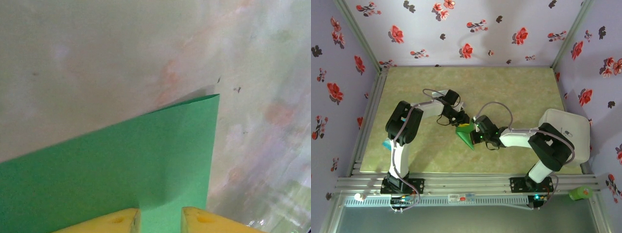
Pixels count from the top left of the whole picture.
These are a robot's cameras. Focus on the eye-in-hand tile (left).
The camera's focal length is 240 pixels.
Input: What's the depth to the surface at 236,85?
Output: around 10.5 cm
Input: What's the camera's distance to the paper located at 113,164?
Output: around 7.5 cm
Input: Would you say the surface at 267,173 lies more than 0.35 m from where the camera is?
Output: no
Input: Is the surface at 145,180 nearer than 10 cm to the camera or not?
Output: yes
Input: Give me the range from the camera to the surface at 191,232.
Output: around 6.8 cm
